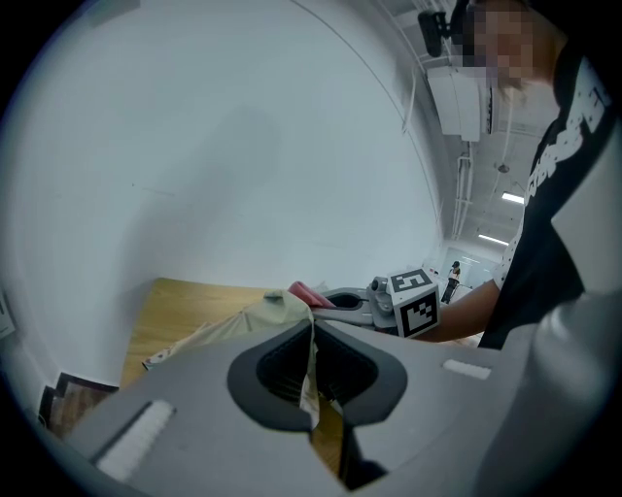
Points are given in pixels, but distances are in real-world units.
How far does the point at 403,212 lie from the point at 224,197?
1347mm

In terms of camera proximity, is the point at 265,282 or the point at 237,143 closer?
the point at 237,143

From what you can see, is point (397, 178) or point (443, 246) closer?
point (397, 178)

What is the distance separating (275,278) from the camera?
1.866ft

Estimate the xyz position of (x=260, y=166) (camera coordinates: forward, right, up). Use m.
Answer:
(0.425, -0.166, 0.261)

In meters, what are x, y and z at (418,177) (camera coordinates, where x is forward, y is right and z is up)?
(1.251, 1.105, 0.733)

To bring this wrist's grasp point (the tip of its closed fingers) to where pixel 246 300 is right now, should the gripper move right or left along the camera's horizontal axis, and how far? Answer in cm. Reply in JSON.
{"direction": "left", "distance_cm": 21.5}

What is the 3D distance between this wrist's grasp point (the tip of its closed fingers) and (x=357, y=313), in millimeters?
108

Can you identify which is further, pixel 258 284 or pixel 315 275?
pixel 315 275

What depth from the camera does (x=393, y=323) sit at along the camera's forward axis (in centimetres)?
15.7

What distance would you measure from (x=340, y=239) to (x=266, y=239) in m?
0.39

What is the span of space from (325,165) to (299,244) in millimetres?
349

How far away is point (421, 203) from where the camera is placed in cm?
146.5

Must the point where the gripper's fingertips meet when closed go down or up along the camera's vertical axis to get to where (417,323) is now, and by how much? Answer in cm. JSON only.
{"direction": "down", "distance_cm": 4.2}

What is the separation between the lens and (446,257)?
3.88 metres

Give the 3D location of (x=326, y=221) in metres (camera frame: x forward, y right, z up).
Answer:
(0.651, 0.061, 0.114)

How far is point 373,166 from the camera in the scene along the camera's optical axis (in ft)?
2.49

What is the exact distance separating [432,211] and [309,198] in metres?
2.43

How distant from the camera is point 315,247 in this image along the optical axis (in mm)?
653

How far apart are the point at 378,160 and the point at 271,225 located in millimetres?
762

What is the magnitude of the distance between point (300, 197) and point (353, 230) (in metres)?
0.37

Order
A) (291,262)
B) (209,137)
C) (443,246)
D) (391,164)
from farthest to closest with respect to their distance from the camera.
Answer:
(443,246), (391,164), (291,262), (209,137)

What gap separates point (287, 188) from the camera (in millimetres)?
502

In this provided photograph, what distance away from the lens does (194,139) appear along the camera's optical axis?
0.28 meters

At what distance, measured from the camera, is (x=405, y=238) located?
1360 millimetres

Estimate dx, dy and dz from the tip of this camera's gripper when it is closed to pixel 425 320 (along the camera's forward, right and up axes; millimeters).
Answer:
(35, 133, -39)

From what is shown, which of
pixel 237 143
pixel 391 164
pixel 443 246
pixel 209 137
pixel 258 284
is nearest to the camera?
pixel 209 137
